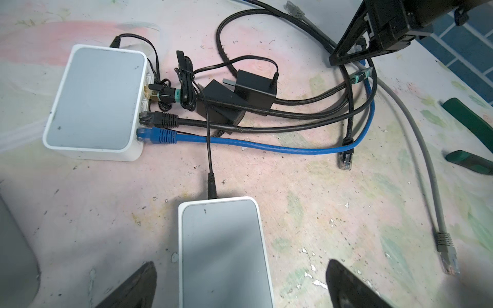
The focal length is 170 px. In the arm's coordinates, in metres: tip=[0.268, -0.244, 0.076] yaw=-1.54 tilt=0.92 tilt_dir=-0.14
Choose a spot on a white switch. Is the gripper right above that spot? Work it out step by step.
White switch: pixel (221, 248)
Where the gripper would land: (225, 264)
Gap right in the image ≈ -0.003 m
Gap up in the image ≈ 0.011 m
Image right, in the arm's axes = (cos(yaw), sin(yaw)) = (cos(-1.54), sin(-1.54)) = (0.031, -1.000)
Image up, in the arm's axes = (-sin(yaw), cos(yaw)) = (1.000, 0.031)
Move = gap right · image right + gap up · image up = -0.003 · (0.031, -1.000) + 0.011 · (1.000, 0.031) = (0.011, 0.003) m
New position = tip + move = (0.268, -0.244) + (0.011, 0.003) = (0.279, -0.241) m
Distance to move = √(0.011² + 0.003²) = 0.011 m
Lined up (within 0.02 m)? 0.011 < 0.02, so yes
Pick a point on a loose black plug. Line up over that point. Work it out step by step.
Loose black plug: pixel (346, 160)
Where the gripper would land: (225, 264)
Gap right in the image ≈ 0.153 m
Gap up in the image ≈ 0.106 m
Image right, in the arm's axes = (cos(yaw), sin(yaw)) = (cos(-1.54), sin(-1.54)) = (0.031, -1.000)
Image up, in the arm's axes = (-sin(yaw), cos(yaw)) = (1.000, 0.031)
Move = gap right · image right + gap up · image up = 0.153 · (0.031, -1.000) + 0.106 · (1.000, 0.031) = (0.111, -0.150) m
New position = tip + move = (0.268, -0.244) + (0.111, -0.150) = (0.379, -0.394) m
Distance to move = √(0.111² + (-0.150)²) = 0.187 m
Lined up already (within 0.02 m)? 0.187 ≥ 0.02, so no
